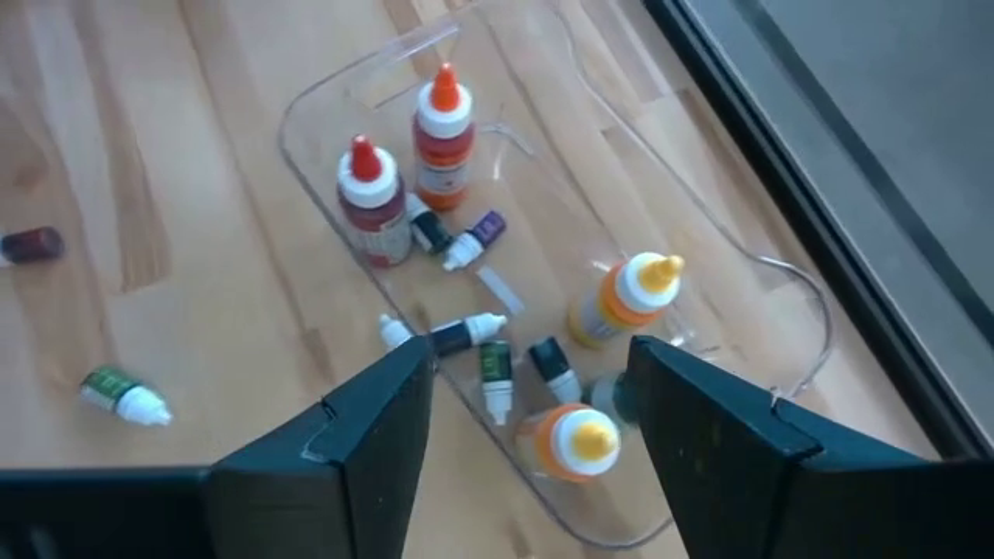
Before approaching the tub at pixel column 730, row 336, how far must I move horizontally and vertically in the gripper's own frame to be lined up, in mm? 150 millimeters to the right, then 102 millimeters down
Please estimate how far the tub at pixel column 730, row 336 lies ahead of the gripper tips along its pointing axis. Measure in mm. 214 millimeters
